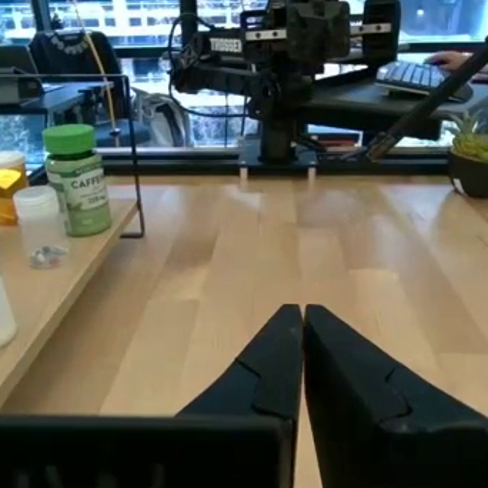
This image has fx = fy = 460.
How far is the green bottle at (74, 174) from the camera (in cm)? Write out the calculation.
Physical size ≈ 10.5 cm
Edges: (65, 124), (86, 235)
Size in pixels = √((86 − 65)² + (235 − 124)²) = 113 px
Depth = focal length × physical size / size in pixels = 460 × 10.5 / 113 = 42.7 cm
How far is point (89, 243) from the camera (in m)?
0.429
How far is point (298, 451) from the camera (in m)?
0.270
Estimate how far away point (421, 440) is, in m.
0.044
